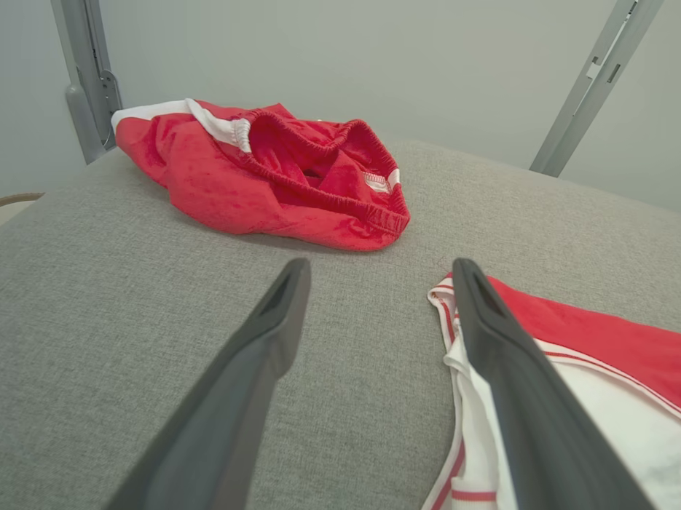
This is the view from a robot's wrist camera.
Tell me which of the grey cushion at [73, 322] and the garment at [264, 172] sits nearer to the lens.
The grey cushion
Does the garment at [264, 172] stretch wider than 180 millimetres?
No
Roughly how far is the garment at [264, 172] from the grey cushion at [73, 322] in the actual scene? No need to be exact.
About 15 centimetres
